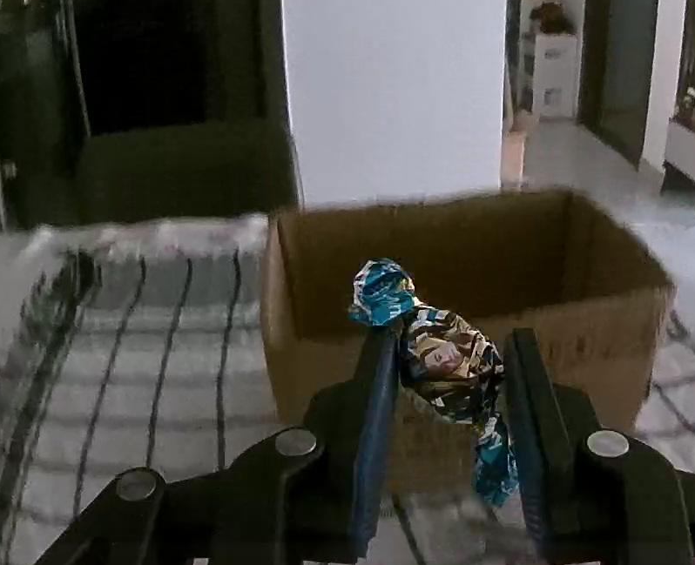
Depth of point <313, 117> from the viewer (metres)? Leave out the unit.
=> 1.40
Is point <541, 232> or is point <130, 270> the farther one from the camera?
=> point <130, 270>
How far is point <420, 180> from where the picture was taken (metres)? Leave out the unit.
=> 1.50
Point <521, 30> is how far from point <63, 225> (metres)? Leave out the unit.
=> 3.17
